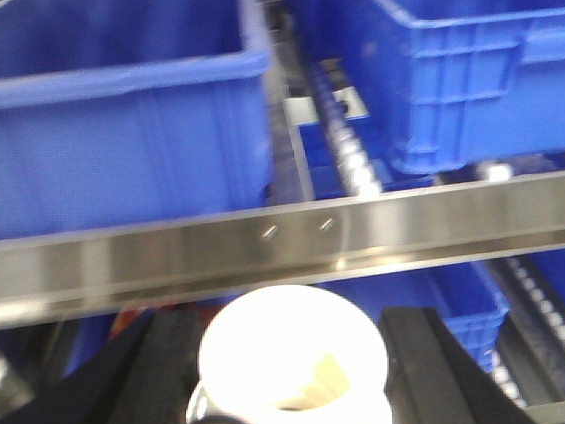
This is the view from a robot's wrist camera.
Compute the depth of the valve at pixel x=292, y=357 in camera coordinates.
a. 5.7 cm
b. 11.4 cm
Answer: b
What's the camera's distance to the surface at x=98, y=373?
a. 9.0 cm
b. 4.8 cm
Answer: a
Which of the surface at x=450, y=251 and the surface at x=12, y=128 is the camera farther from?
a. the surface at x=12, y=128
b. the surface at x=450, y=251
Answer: b
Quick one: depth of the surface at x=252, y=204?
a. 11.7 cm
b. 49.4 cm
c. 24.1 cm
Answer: b
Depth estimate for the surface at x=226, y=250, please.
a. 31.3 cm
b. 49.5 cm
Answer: b
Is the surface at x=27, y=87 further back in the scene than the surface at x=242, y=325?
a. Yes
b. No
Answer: a
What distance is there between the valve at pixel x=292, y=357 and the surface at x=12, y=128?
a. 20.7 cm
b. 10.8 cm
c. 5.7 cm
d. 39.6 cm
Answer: d
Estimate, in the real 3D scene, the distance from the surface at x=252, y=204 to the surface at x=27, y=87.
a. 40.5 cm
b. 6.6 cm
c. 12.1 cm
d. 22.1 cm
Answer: d
